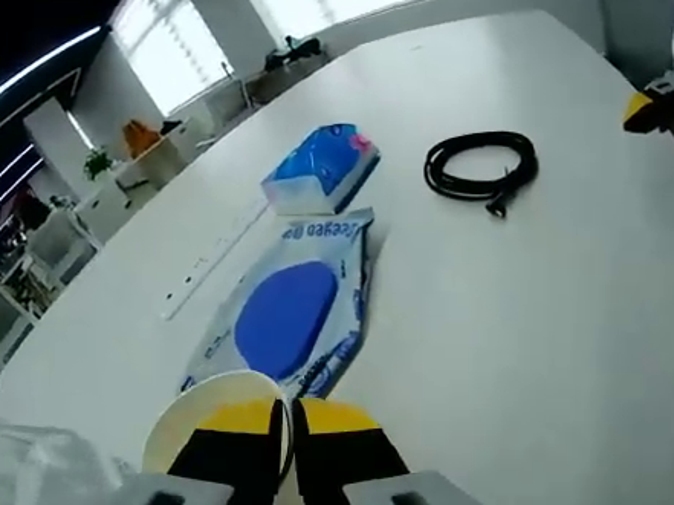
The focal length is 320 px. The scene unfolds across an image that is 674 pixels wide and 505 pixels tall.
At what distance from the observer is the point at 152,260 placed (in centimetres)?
51.9

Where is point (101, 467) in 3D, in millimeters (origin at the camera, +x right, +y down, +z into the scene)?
(-227, 222, 207)

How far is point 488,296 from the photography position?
0.219 metres

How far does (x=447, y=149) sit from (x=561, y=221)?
7.02 inches

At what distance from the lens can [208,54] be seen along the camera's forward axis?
10.156ft

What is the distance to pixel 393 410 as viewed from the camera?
0.185 meters

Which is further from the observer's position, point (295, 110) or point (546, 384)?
point (295, 110)

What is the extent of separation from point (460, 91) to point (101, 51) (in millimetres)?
5890

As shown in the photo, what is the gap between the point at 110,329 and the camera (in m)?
0.399

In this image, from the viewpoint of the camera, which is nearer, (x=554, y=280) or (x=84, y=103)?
(x=554, y=280)

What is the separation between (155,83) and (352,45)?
3.322 metres

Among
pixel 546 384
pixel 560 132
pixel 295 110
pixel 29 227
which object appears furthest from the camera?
pixel 29 227

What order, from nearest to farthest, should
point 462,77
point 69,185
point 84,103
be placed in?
point 462,77
point 69,185
point 84,103

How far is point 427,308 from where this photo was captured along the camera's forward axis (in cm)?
23.5

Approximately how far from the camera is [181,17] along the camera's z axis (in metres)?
2.775

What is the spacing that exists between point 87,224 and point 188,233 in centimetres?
288.3

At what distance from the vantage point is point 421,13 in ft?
5.886

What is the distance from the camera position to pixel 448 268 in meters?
0.254

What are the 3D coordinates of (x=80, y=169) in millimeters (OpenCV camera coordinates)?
(-4577, -1517, 4352)

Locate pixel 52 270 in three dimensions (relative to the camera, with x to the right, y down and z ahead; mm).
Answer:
(-2335, 162, 1920)

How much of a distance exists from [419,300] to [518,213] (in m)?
0.128

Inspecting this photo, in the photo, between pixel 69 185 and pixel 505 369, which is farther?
pixel 69 185

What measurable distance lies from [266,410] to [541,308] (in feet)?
0.625
